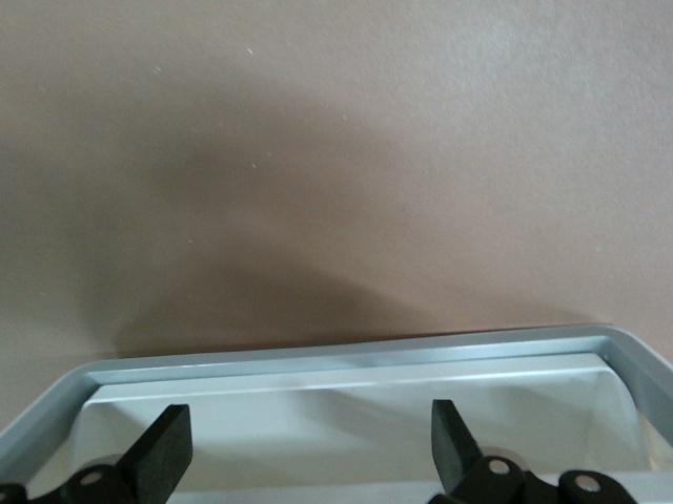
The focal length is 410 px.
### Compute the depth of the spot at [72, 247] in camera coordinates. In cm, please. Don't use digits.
Twenty centimetres

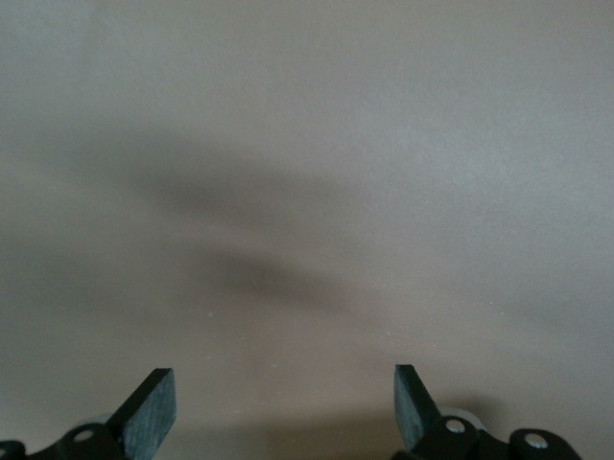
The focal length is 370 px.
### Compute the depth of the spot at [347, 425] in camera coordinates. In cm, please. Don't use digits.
Twenty-nine centimetres

